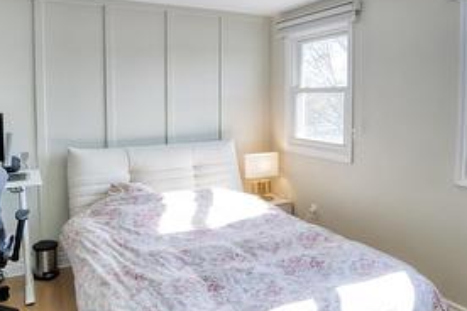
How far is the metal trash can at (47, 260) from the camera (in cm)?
320.5
